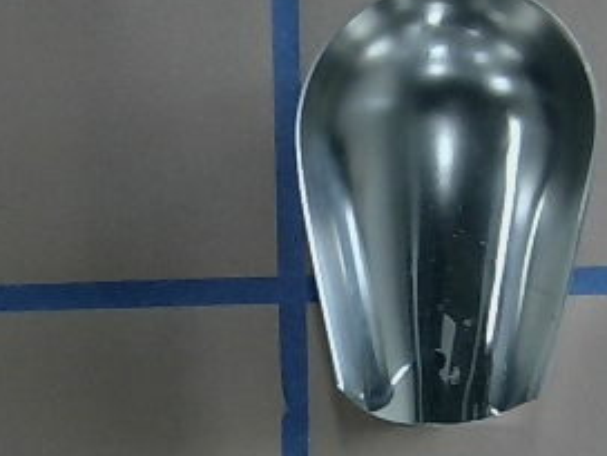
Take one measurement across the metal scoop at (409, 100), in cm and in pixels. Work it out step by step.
True span ≈ 9.4 cm
Endpoints: (302, 100), (594, 100)
Span in the image = 594 − 302 = 292 px
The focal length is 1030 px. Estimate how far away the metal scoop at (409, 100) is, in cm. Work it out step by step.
Distance = focal length × true span ÷ span in the image = 1030 × 9.4 ÷ 292 = 33.2 cm
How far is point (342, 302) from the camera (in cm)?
35.1
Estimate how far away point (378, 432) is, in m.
0.371
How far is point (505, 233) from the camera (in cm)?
34.0
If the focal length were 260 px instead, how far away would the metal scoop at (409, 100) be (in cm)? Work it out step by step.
Distance = focal length × true span ÷ span in the image = 260 × 9.4 ÷ 292 = 8.4 cm
